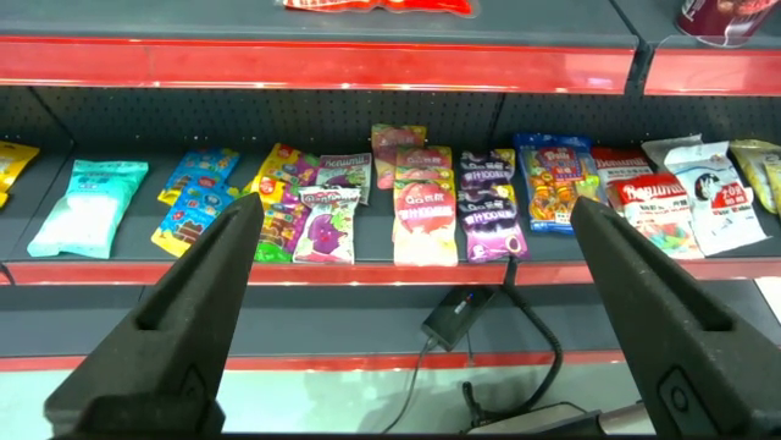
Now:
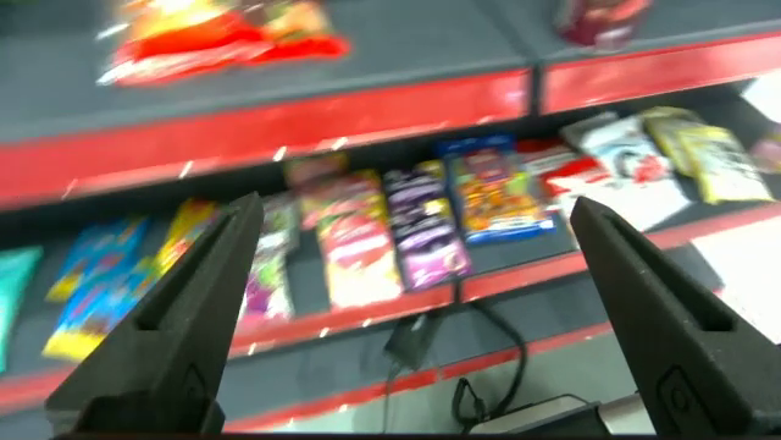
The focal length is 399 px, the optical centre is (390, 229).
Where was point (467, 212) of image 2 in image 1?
[534, 201]
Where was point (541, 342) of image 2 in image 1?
[576, 353]
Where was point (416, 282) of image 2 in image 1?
[473, 256]
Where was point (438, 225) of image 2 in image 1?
[503, 209]
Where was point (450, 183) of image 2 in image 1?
[523, 173]
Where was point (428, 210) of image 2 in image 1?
[496, 194]
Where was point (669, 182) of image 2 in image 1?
[749, 213]
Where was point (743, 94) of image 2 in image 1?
out of view
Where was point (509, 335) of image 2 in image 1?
[547, 338]
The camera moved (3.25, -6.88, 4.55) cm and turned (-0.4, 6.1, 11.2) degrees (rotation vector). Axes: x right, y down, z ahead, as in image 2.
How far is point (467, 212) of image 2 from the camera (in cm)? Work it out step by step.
Match in image 1: (534, 201)
Lens distortion: small
Corrected for the turn = (534, 201) rotated by (0.4, -6.1, -11.2) degrees = (480, 177)
Disparity in y = 177 - 212 = -35 px
Pixels from centre = 177 - 229 = -52 px
Depth = (focal length × move down - pixels from centre × move ahead) / disparity = (399 × (-6.88) - (-52) × 4.55) / (-35) = (-2745.12 - (-236.6)) / (-35) = -2508.52 / (-35) = 71.7 cm
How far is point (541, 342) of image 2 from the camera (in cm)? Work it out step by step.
Match in image 1: (576, 353)
Lens distortion: small
Corrected for the turn = (576, 353) rotated by (0.4, -6.1, -11.2) degrees = (545, 312)
Disparity in y = 312 - 342 = -30 px
Pixels from centre = 312 - 229 = 83 px
Depth = (focal length × move down - pixels from centre × move ahead) / disparity = (399 × (-6.88) - 83 × 4.55) / (-30) = (-2745.12 - 377.65) / (-30) = -3122.77 / (-30) = 104.1 cm
